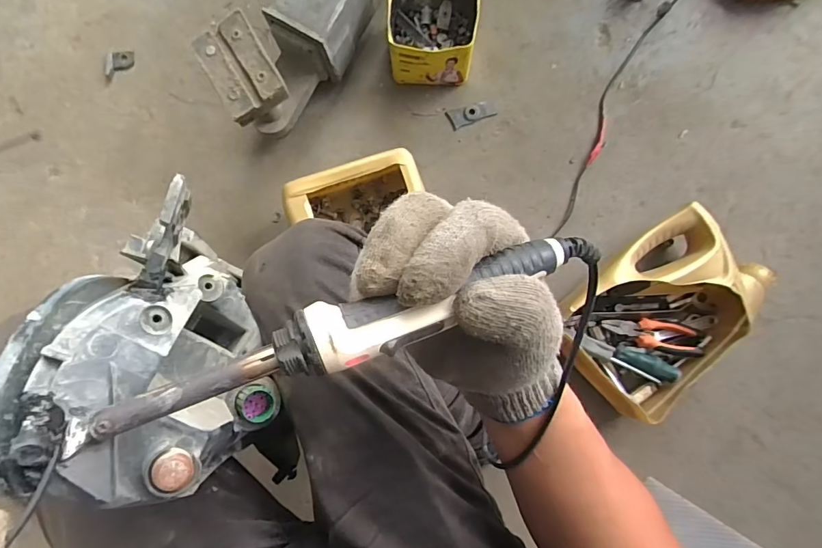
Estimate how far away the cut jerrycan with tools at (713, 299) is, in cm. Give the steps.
Opposite edges: (728, 244), (589, 385)
True size ≈ 30.5 cm
Size in pixels = sqrt((728 - 589)^2 + (385 - 244)^2) = 198 px
Focal length ≈ 440 px
Depth = focal length * true size / size in pixels = 440 * 30.5 / 198 = 67.8 cm
